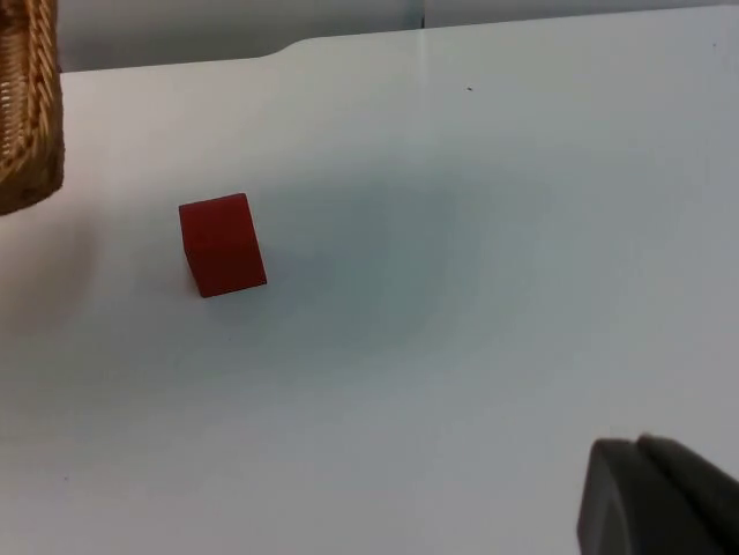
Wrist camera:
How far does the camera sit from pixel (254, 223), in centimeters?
56.2 centimeters

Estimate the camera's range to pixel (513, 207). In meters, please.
0.559 meters

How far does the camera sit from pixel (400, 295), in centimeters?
50.2 centimeters

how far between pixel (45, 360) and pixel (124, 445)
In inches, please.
3.8 inches

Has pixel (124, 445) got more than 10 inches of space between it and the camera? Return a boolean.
True

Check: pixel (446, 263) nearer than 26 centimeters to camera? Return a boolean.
False

